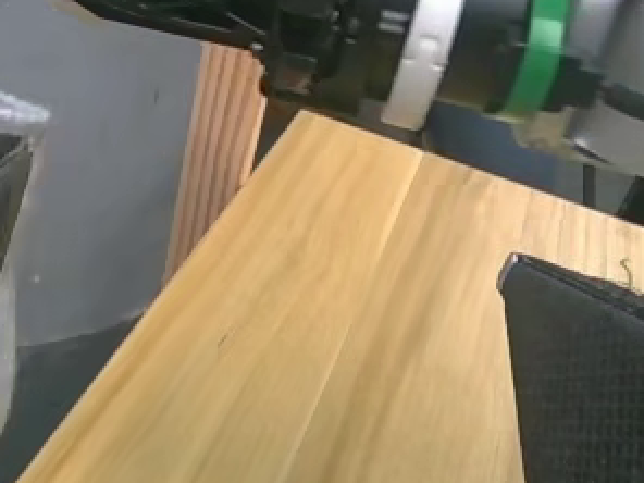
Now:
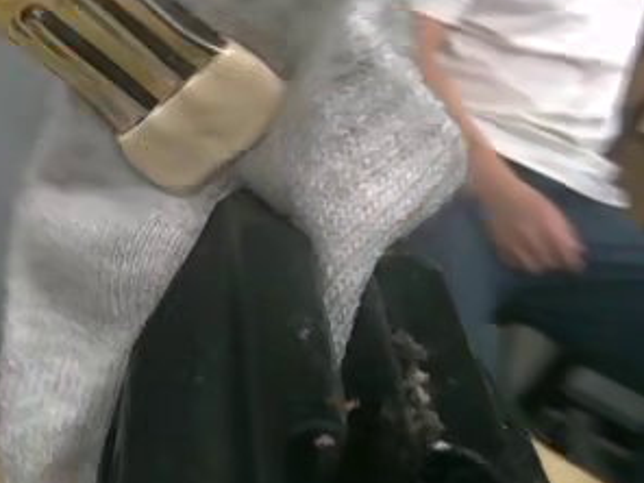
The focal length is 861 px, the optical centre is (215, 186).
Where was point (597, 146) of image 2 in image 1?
out of view
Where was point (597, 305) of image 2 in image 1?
out of view
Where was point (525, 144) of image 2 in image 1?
out of view
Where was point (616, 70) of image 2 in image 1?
out of view
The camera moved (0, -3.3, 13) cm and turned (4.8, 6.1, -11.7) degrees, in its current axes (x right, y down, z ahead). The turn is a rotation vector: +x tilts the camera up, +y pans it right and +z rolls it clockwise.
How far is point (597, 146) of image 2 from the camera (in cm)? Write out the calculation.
Same point in image 1: out of view, so can't triangulate
Depth by eye ~ 103.4 cm
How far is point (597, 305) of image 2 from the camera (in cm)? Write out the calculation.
Same point in image 1: out of view, so can't triangulate
Depth by eye ~ 95.9 cm
